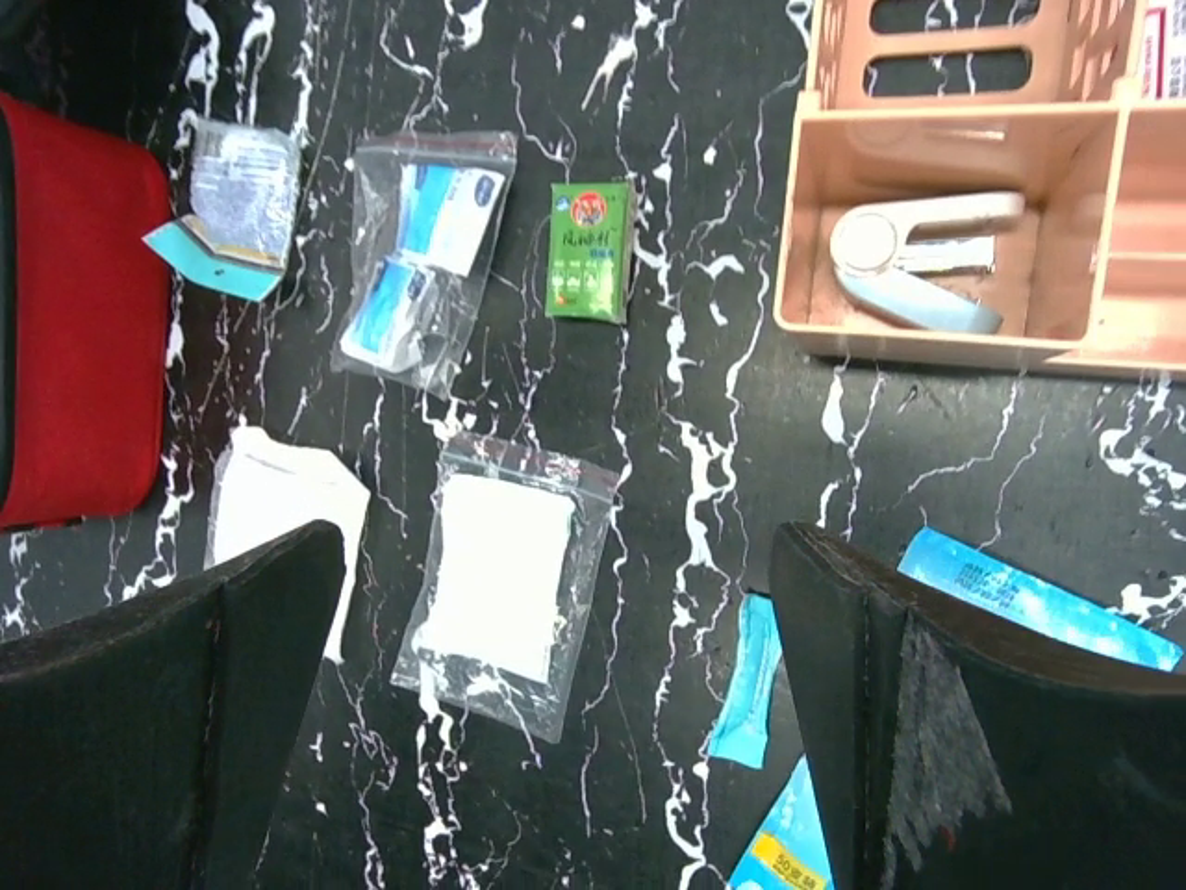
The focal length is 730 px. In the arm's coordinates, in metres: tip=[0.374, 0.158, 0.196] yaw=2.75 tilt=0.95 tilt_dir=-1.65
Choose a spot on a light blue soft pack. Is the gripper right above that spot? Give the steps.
Light blue soft pack: pixel (936, 560)
Spot straight below the gripper: (728, 492)
Gap right in the image ~ 0.082 m
Gap up in the image ~ -0.026 m
Image right, in the arm's axes = (cos(yaw), sin(yaw)) = (cos(2.75), sin(2.75)) = (-0.924, 0.382)
Image up, in the arm's axes = (-sin(yaw), cos(yaw)) = (-0.382, -0.924)
Move = gap right * image right + gap up * image up = 0.082 * (-0.924, 0.382) + (-0.026) * (-0.382, -0.924) = (-0.066, 0.055) m
New position = tip + move = (0.374, 0.158) + (-0.066, 0.055) = (0.308, 0.213) m
Distance to move = sqrt((-0.066)**2 + 0.055**2) = 0.086 m
Lined up (within 0.02 m)? 0.086 >= 0.02, so no
